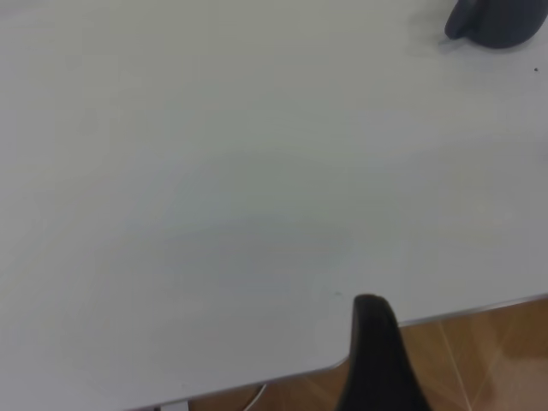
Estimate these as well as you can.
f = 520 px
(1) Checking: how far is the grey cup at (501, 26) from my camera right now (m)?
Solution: about 0.565 meters
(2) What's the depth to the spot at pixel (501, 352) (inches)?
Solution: about 56.3 inches
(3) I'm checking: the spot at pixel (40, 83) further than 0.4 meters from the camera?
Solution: yes
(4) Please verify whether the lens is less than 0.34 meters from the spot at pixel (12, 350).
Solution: no
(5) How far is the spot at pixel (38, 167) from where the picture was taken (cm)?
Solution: about 55.3 centimeters
